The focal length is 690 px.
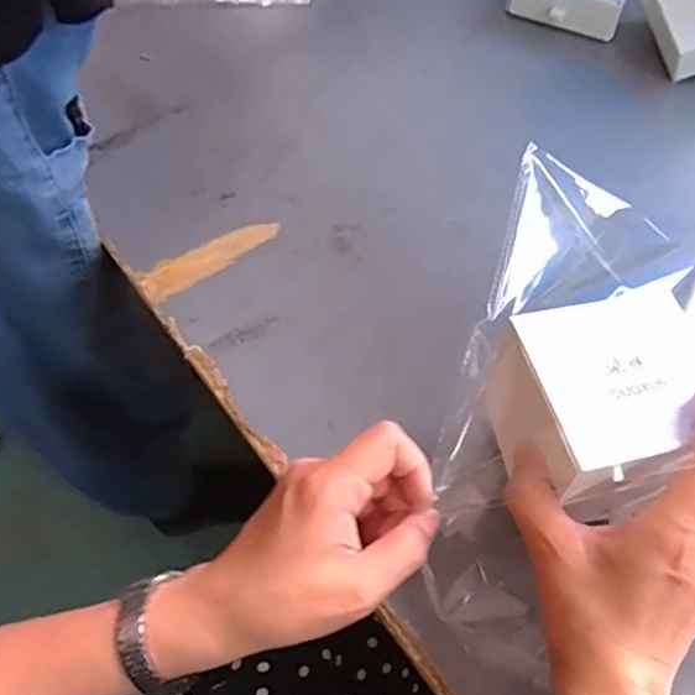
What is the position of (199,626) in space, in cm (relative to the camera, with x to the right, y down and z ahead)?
(-6.3, 12.0, 29.5)

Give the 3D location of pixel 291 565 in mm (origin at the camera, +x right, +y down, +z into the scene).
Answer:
(-24, 92, 287)

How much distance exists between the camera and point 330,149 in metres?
0.54

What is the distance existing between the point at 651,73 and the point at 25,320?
20.86 inches

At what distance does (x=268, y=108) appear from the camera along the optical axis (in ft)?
1.86

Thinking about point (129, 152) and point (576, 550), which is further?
point (129, 152)

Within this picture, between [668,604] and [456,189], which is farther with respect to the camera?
[456,189]

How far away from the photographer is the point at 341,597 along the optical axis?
28.9 cm

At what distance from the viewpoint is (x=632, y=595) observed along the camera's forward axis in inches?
10.60

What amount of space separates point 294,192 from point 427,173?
0.10 m

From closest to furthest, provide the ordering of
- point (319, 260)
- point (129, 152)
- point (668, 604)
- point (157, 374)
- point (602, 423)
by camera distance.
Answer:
1. point (668, 604)
2. point (602, 423)
3. point (319, 260)
4. point (129, 152)
5. point (157, 374)

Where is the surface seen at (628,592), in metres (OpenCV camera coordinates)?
(0.117, 0.102, 0.270)

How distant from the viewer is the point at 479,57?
1.971 ft

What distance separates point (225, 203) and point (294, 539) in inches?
11.69

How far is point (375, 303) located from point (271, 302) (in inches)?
2.69

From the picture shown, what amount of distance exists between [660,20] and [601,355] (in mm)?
374

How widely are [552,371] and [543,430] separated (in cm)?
2.9

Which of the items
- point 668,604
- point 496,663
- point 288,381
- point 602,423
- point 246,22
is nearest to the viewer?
point 668,604

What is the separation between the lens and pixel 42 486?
4.077ft

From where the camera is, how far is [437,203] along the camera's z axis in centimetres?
51.1

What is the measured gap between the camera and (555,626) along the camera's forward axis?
282 mm

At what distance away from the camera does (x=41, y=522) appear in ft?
4.04

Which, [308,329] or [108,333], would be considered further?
[108,333]
